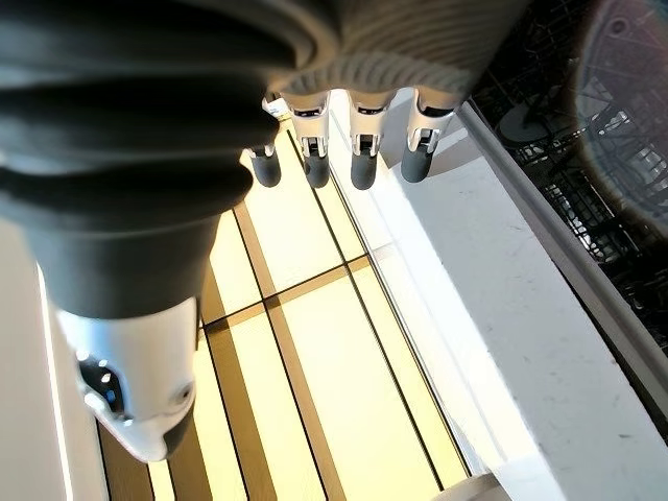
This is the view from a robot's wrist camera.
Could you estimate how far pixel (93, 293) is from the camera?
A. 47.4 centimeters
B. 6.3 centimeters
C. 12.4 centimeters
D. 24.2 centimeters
B.

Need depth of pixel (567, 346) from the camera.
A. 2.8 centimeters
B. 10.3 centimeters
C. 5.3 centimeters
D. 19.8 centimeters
B.

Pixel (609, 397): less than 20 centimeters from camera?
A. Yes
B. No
A.

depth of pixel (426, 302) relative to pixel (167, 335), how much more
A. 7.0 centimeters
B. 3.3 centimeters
A.

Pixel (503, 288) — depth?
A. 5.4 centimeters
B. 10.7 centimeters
B.

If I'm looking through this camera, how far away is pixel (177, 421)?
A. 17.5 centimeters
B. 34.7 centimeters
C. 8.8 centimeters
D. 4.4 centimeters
C.

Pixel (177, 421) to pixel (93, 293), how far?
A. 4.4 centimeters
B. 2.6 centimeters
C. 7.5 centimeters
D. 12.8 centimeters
A.

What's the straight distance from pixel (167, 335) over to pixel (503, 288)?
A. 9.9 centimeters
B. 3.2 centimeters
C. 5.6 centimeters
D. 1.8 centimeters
A.

